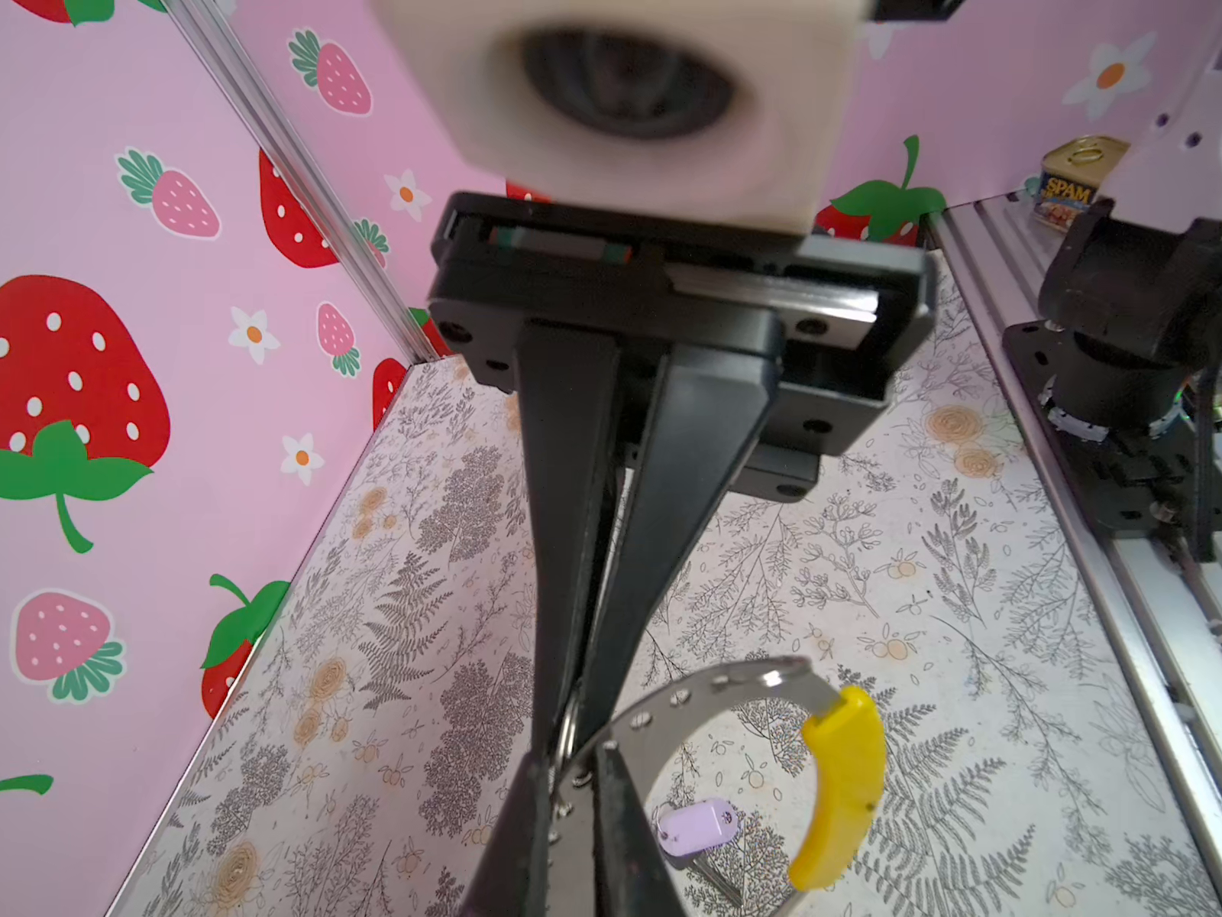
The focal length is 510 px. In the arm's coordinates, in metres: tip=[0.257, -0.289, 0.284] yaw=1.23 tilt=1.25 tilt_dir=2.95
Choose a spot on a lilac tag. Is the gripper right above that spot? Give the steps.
Lilac tag: at (696, 824)
Going straight down, the gripper lands: below the picture
Gap right in the picture: about -0.033 m
Gap up in the picture: about 0.043 m
Picture right, in the arm's axes = (cos(yaw), sin(yaw)) = (cos(1.23), sin(1.23)) = (0.334, 0.942)
Picture up, in the arm's axes = (-sin(yaw), cos(yaw)) = (-0.942, 0.334)
Move = gap right * picture right + gap up * picture up = -0.033 * (0.334, 0.942) + 0.043 * (-0.942, 0.334) = (-0.052, -0.017) m
Target = tip + move = (0.257, -0.289) + (-0.052, -0.017) = (0.205, -0.306) m
Distance to move = sqrt((-0.052)^2 + (-0.017)^2) = 0.055 m
Lined up (within 0.02 m)? 0.055 >= 0.02, so no
